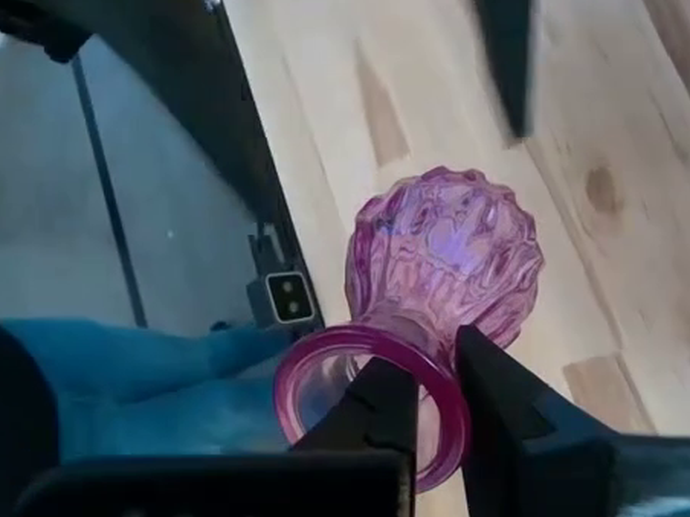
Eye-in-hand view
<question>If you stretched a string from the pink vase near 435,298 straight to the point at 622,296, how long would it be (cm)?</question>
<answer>24.8 centimeters</answer>
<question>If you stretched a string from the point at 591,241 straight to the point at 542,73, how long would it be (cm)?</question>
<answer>12.0 centimeters</answer>
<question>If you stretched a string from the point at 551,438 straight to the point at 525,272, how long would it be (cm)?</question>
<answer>7.4 centimeters</answer>
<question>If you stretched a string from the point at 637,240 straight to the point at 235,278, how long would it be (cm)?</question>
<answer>154.5 centimeters</answer>
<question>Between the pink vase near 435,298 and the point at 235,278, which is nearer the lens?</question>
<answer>the pink vase near 435,298</answer>
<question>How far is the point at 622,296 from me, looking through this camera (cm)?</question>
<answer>30.6 centimeters</answer>
